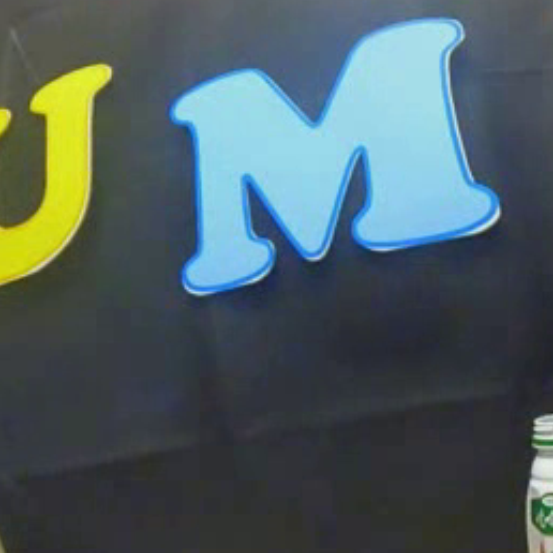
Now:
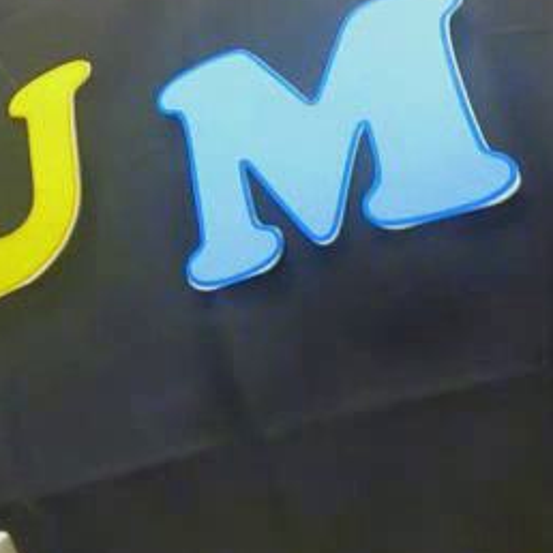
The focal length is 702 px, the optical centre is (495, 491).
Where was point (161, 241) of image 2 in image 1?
[161, 245]
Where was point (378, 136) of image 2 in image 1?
[372, 162]
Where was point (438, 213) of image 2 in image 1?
[421, 238]
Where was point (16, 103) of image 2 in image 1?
[37, 100]
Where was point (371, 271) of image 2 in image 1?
[355, 288]
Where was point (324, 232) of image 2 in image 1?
[314, 249]
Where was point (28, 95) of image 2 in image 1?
[50, 93]
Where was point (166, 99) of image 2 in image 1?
[179, 110]
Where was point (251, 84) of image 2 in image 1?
[260, 103]
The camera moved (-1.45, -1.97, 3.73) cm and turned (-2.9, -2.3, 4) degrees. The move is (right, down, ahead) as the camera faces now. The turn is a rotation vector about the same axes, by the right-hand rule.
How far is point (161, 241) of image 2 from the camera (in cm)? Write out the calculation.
In image 1: (161, 245)
Lens distortion: too large to triangulate
Estimated depth ≈ 63.7 cm
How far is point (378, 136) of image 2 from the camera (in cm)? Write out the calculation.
In image 1: (372, 162)
Lens distortion: too large to triangulate
Estimated depth ≈ 58.9 cm
